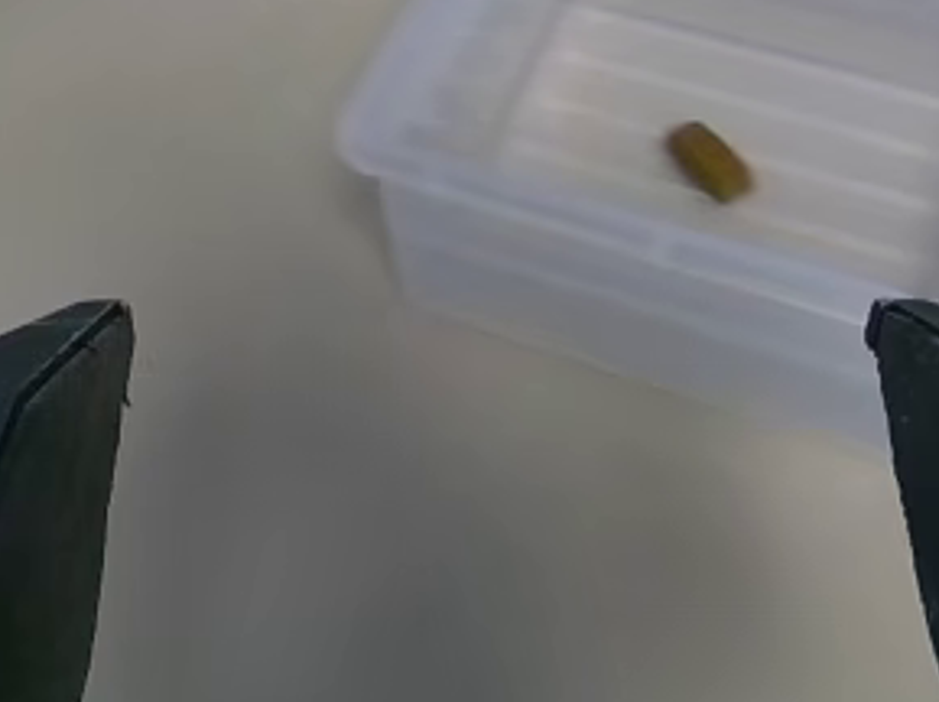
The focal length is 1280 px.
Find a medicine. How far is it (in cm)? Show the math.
Location: (703, 160)
Opposite edges: (674, 129), (743, 197)
Size in pixels = sqrt((743 - 674)^2 + (197 - 129)^2) = 97 px
True size: about 1.9 cm
Depth = focal length * true size / size in pixels = 1280 * 1.9 / 97 = 25.1 cm
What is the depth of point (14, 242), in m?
0.243
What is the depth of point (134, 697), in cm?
18.8
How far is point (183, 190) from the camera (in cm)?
24.8
